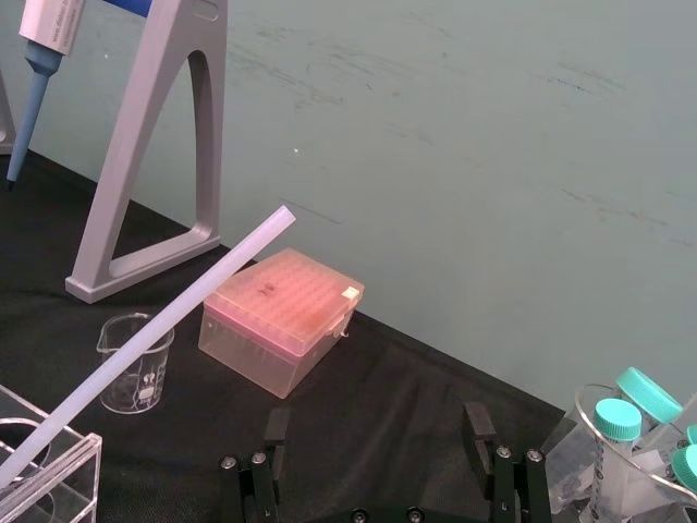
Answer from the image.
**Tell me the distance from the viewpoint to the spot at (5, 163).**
47.7 cm

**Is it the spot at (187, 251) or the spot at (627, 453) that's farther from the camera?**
the spot at (187, 251)

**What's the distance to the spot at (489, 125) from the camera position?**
59.6 cm

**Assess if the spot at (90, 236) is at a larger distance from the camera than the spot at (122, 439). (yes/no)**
yes

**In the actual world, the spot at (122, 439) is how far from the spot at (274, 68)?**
59.2 cm

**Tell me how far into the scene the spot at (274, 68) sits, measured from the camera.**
66.6 cm

